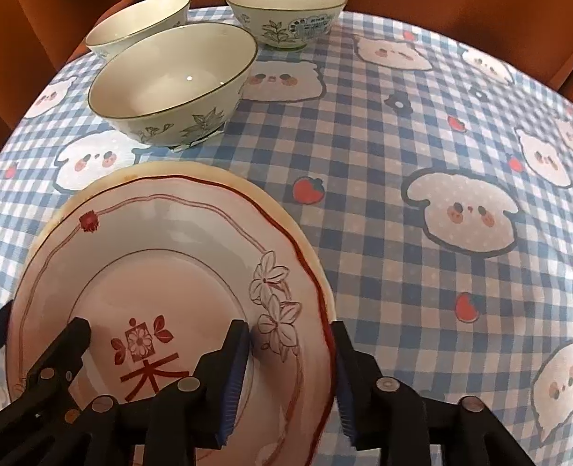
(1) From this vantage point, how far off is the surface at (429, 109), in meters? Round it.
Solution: 0.25 meters
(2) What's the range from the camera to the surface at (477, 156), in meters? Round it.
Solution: 0.22 meters
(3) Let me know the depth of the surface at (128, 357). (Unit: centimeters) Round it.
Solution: 12 centimeters
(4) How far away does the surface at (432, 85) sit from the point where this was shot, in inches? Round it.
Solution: 10 inches
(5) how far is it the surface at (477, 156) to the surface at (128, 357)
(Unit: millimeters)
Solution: 310 millimeters
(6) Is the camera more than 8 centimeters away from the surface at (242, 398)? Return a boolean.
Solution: true
